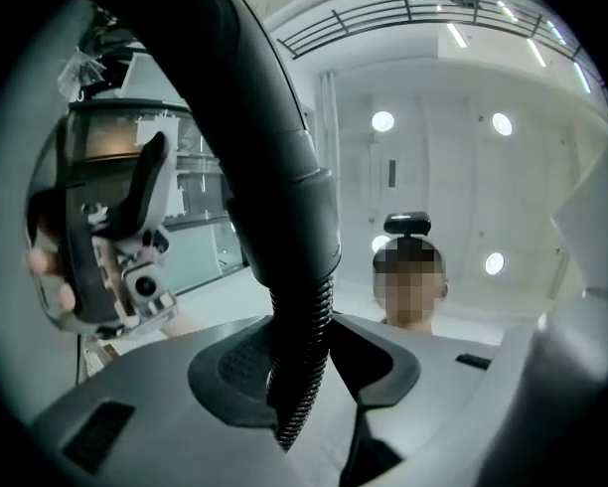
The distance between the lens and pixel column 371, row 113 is 3.17 metres.
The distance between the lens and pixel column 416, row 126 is 2.95 metres.
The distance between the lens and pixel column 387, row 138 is 3.21 metres.
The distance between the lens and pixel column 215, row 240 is 2.24 metres.
